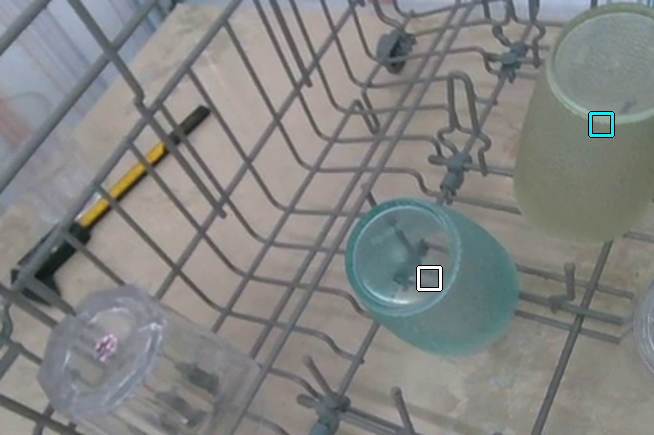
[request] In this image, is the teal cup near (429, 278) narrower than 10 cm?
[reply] Yes
